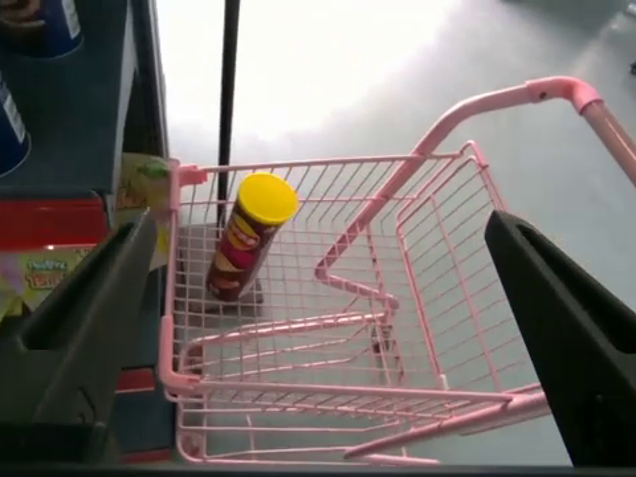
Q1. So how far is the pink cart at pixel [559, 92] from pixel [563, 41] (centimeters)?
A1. ~257.7 centimeters

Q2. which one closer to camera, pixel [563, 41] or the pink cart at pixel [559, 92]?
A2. It looks like the pink cart at pixel [559, 92] is nearer.

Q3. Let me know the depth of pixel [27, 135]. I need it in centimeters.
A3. I'd say 29.5 centimeters.

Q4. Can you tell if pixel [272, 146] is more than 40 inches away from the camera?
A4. yep

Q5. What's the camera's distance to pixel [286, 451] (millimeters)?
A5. That's 1064 millimeters.

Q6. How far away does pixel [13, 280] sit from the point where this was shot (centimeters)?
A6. Depth: 53.5 centimeters.

